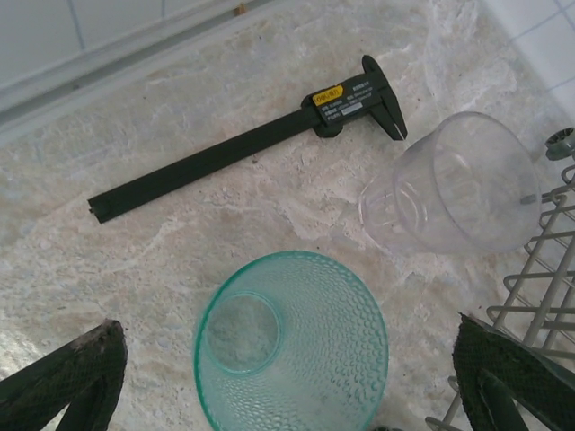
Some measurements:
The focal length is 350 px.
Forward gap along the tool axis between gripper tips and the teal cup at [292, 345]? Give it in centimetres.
8.4
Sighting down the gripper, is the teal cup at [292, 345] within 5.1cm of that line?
no
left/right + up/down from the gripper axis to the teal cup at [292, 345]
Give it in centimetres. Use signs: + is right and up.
[0.2, -9.4]
